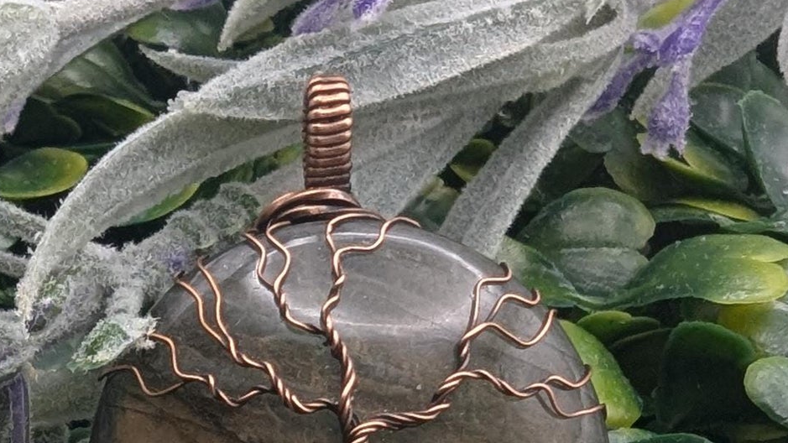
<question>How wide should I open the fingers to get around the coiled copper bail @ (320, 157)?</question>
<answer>approx. 0.4 centimetres</answer>
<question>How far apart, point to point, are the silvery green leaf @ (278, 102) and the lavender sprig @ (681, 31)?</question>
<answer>approx. 4.0 centimetres</answer>
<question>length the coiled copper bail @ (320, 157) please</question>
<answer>approx. 1.1 centimetres</answer>
